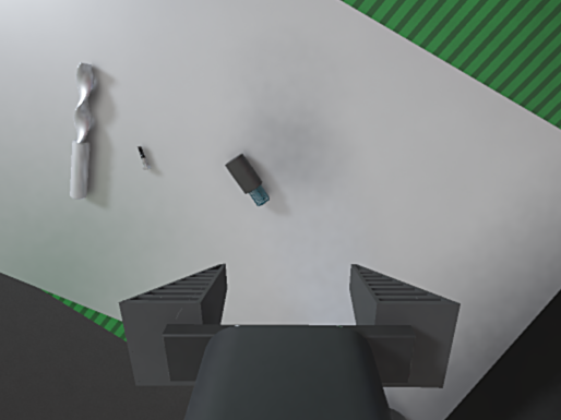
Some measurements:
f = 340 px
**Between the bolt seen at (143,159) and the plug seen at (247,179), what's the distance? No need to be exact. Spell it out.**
Eighty-seven millimetres.

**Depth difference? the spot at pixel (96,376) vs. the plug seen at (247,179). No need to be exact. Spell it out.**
One thousand two hundred fifty-seven millimetres.

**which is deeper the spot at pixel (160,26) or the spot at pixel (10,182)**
The spot at pixel (10,182).

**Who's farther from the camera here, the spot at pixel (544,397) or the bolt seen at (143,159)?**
The spot at pixel (544,397).

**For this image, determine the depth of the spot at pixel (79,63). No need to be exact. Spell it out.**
Two hundred fifty-six millimetres.

